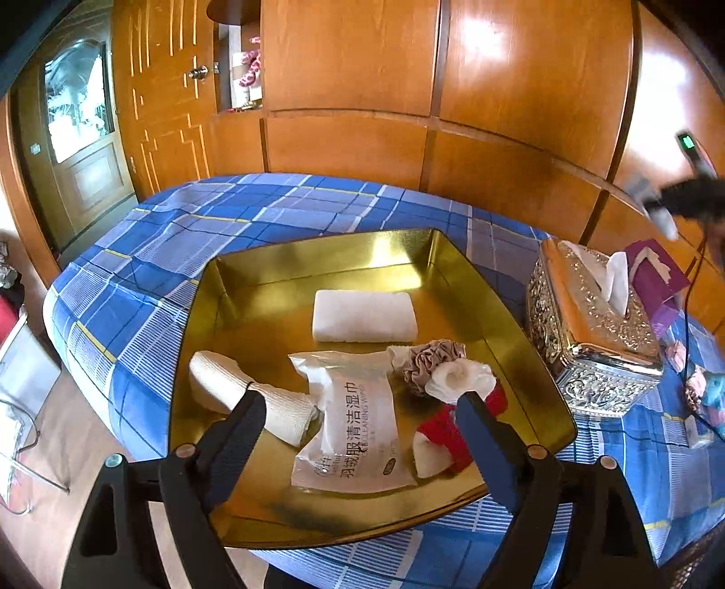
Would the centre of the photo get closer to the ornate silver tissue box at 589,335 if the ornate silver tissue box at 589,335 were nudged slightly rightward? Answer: no
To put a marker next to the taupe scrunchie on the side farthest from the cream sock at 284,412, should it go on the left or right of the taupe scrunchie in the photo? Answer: right
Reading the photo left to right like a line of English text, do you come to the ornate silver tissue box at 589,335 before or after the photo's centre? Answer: after
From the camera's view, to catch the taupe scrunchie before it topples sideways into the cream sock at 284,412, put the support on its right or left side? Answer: left
